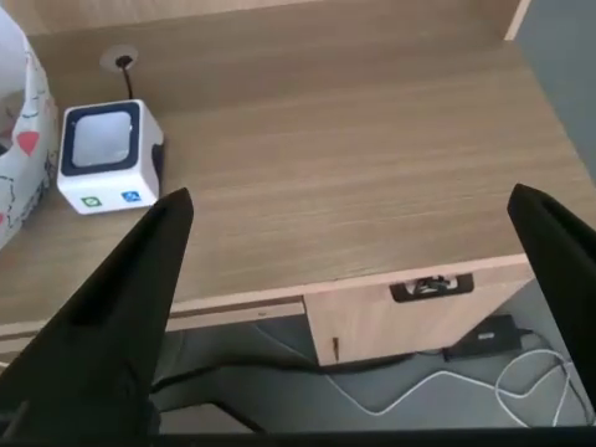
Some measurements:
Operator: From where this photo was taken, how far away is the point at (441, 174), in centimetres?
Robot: Around 46.7 centimetres
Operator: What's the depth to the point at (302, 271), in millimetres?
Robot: Around 415 millimetres
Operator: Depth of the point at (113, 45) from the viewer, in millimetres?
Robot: Around 627 millimetres
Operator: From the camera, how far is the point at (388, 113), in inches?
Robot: Around 20.4 inches
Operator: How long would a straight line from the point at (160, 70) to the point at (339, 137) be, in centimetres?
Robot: Around 28.7 centimetres
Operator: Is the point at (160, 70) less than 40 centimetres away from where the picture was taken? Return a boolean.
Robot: False
